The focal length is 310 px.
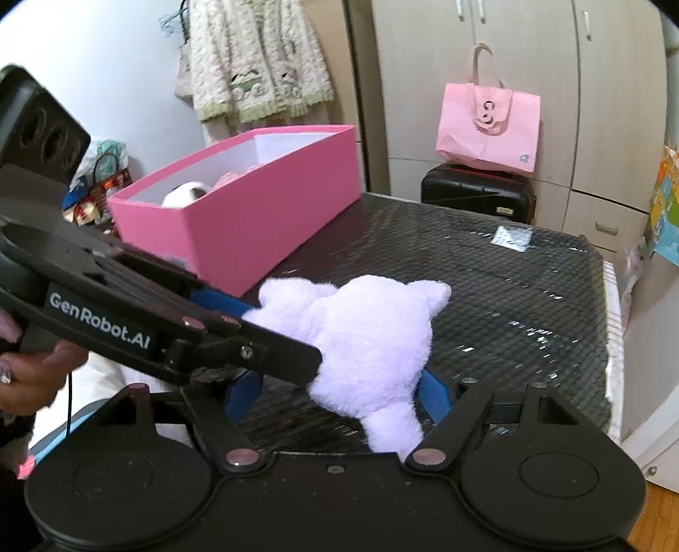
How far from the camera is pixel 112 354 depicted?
0.076 m

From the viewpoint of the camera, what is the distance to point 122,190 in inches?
12.76

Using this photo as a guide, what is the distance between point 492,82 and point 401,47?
1.082 feet

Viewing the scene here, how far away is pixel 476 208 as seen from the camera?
84.7cm

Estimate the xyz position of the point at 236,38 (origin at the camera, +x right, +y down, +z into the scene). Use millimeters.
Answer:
(-339, -889, 790)

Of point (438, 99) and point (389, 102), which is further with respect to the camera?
point (389, 102)

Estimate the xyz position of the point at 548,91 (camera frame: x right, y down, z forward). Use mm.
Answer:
(666, -635, 662)

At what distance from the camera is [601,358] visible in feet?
0.615

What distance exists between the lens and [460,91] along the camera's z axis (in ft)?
2.572

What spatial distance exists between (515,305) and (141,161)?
5.408 feet

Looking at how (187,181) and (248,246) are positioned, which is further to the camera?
(187,181)

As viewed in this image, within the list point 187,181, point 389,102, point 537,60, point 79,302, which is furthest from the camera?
point 389,102

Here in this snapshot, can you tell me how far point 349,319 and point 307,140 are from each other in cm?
39.7

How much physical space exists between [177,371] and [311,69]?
128.5 cm

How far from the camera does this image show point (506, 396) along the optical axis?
84 mm

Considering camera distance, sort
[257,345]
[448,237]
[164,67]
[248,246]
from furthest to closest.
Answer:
[164,67], [448,237], [248,246], [257,345]

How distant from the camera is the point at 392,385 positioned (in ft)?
0.401

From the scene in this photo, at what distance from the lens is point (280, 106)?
3.325ft

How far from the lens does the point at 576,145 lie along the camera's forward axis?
709 millimetres

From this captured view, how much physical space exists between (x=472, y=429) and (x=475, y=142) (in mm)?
966

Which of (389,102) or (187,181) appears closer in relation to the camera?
(187,181)

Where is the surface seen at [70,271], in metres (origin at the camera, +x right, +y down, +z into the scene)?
(-0.078, -0.007, 0.069)

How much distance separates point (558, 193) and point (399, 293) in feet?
3.530
